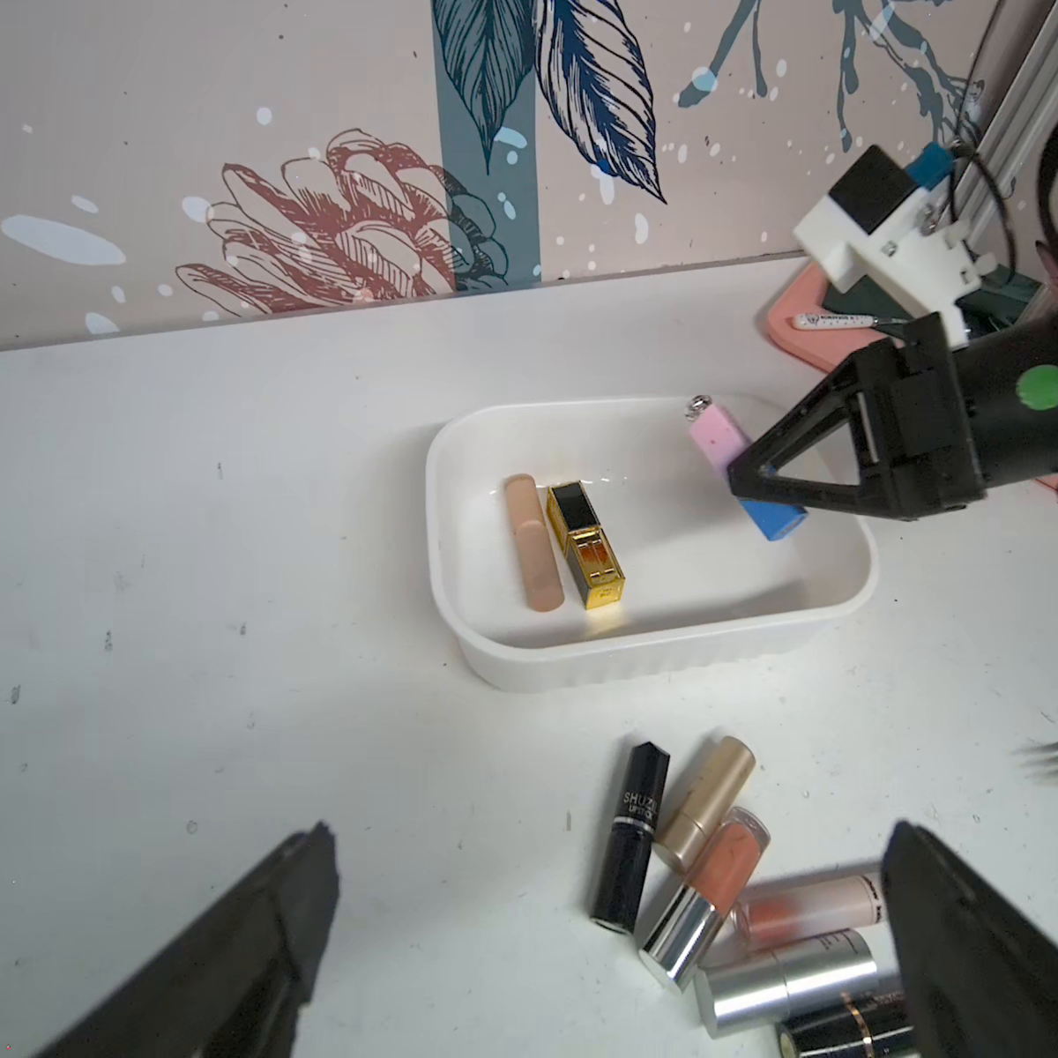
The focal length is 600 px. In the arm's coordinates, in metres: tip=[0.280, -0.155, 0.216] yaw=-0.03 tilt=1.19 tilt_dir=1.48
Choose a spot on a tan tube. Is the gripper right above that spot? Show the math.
Tan tube: at (541, 578)
Where the gripper would land: (541, 987)
Gap right in the image ≈ -0.013 m
Gap up in the image ≈ 0.180 m
Image right, in the arm's axes = (cos(yaw), sin(yaw)) = (cos(-0.03), sin(-0.03)) = (1.000, -0.030)
Image up, in the arm's axes = (-sin(yaw), cos(yaw)) = (0.030, 1.000)
Move = gap right × image right + gap up × image up = -0.013 × (1.000, -0.030) + 0.180 × (0.030, 1.000) = (-0.008, 0.180) m
New position = tip + move = (0.280, -0.155) + (-0.008, 0.180) = (0.272, 0.025) m
Distance to move = √((-0.008)² + 0.180²) = 0.180 m
Lined up (within 0.02 m)? 0.180 ≥ 0.02, so no
